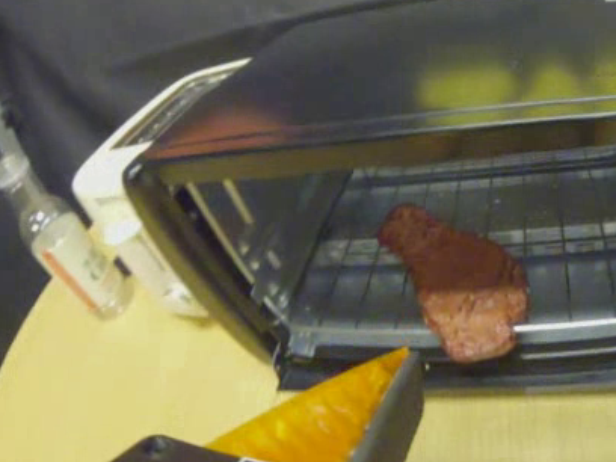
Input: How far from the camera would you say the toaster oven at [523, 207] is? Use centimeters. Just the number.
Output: 31.4
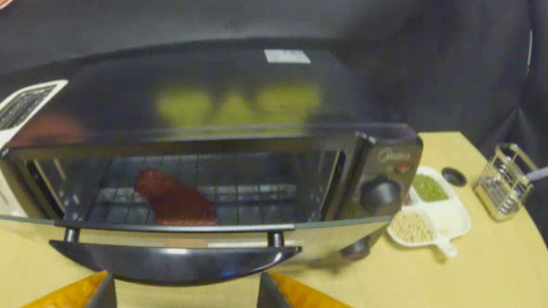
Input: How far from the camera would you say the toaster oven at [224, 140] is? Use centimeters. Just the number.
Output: 18.6
